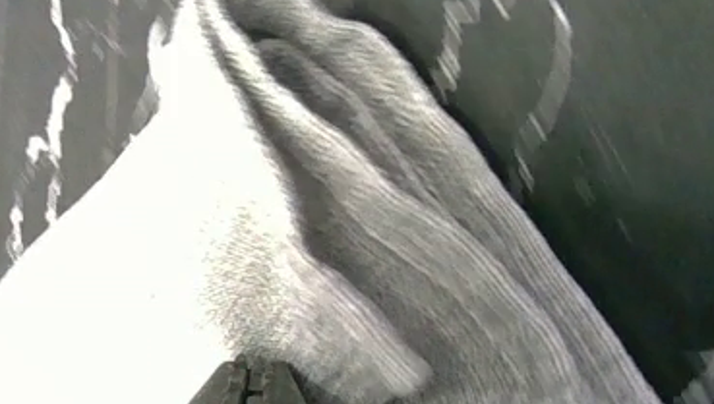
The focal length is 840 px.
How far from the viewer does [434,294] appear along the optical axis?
0.12 meters

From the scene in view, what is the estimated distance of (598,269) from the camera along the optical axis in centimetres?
11.6

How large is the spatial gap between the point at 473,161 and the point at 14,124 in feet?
0.36

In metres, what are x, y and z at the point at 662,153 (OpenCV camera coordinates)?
(0.038, -0.006, 0.108)

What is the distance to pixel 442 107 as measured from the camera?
0.12 m

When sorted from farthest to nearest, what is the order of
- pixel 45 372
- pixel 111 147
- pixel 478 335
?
pixel 45 372 > pixel 111 147 > pixel 478 335

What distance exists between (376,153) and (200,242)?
37 mm

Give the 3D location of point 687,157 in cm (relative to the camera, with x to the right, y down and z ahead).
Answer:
(4.0, -0.5, 10.7)

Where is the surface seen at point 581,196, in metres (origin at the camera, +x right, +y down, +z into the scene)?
(0.030, 0.000, 0.115)

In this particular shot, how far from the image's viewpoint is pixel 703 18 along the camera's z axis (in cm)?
10.3

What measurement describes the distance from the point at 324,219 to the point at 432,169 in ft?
0.06

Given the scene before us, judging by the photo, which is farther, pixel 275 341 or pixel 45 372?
pixel 45 372

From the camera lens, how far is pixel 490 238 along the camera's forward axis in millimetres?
120

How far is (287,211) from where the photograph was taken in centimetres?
13.1

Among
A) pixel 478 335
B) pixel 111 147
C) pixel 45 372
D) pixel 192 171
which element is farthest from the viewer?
pixel 45 372

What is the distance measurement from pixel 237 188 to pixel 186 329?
0.03 m

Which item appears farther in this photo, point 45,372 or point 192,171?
point 45,372

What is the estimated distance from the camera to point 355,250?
0.13 metres

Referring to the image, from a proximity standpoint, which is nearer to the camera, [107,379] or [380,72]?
[380,72]

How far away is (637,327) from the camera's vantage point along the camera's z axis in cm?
11.4

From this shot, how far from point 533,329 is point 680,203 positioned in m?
0.03

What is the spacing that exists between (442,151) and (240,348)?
50 mm

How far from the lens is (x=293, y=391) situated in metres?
0.12
